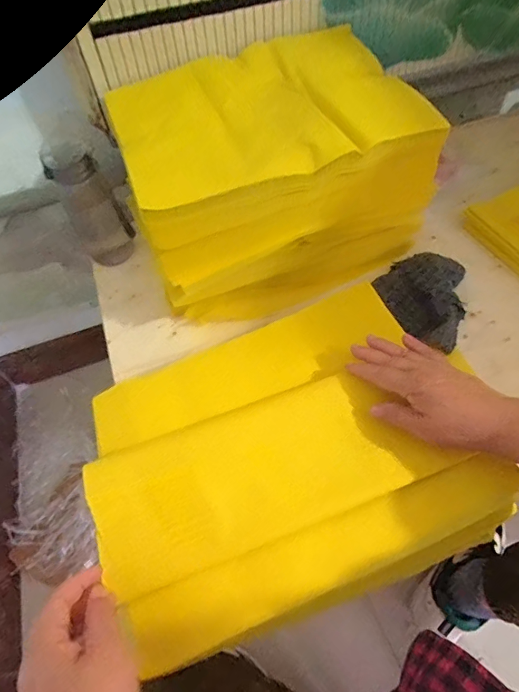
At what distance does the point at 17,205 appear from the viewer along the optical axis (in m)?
0.634

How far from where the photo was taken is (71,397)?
999 mm

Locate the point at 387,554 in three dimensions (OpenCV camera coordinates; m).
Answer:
(0.110, 0.179, 0.356)

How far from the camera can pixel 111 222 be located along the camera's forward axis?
2.062ft

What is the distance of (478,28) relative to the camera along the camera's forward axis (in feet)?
2.651

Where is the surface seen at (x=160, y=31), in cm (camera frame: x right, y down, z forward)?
(-13.1, -41.2, 54.4)

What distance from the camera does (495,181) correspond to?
0.704 meters

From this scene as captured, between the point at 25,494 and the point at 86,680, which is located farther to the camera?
the point at 25,494

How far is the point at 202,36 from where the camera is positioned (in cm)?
56.5

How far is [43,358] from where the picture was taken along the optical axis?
1.006m

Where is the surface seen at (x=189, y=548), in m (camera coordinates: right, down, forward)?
(-0.061, 0.176, 0.360)

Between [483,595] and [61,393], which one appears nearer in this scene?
[483,595]

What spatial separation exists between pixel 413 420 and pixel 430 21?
66.8 cm

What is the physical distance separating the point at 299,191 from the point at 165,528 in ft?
1.217

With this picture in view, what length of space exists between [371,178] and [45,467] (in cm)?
84.2

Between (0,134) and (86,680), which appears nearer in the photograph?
(86,680)

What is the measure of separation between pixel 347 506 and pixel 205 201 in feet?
1.053

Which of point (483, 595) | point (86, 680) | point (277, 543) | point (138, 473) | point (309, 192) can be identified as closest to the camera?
point (86, 680)

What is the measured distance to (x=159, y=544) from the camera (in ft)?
1.189

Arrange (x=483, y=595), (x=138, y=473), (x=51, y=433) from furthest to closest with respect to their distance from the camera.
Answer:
1. (x=51, y=433)
2. (x=483, y=595)
3. (x=138, y=473)

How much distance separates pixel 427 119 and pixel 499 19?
53.2cm

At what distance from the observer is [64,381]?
1035 millimetres

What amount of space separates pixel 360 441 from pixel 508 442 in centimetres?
12.2
